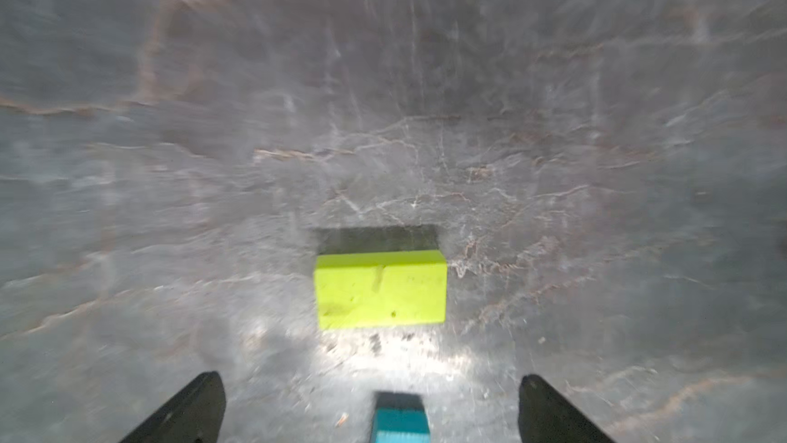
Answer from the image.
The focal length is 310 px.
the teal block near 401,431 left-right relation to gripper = right
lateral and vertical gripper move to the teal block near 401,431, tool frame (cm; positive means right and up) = [1.8, -7.9]
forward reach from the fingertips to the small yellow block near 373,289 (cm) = 4.7
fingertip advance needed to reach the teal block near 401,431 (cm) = 3.5
